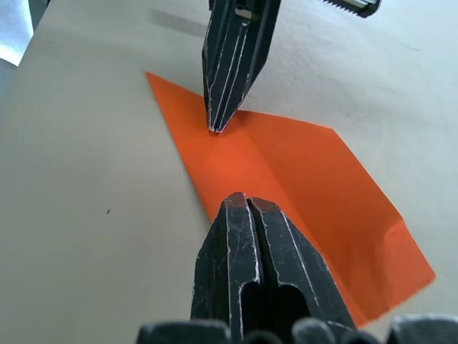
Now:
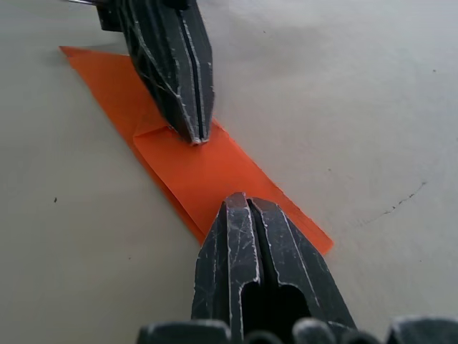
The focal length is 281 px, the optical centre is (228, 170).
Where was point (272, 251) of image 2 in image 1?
on the gripper
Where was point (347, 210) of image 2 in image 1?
hidden
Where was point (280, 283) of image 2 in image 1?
on the gripper
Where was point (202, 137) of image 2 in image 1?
moved
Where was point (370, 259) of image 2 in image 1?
out of view
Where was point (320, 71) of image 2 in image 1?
[379, 171]
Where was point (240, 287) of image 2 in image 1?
on the gripper
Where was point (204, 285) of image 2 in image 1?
on the gripper
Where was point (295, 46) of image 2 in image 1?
[366, 138]
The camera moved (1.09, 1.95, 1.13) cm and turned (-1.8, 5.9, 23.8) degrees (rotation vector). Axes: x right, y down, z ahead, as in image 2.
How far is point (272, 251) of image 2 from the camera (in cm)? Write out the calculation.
In image 1: it moves with the camera, so can't triangulate
Depth by eye ~ 6.6 cm
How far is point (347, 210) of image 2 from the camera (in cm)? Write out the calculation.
In image 1: hidden, so can't triangulate
Depth by eye ~ 11.1 cm
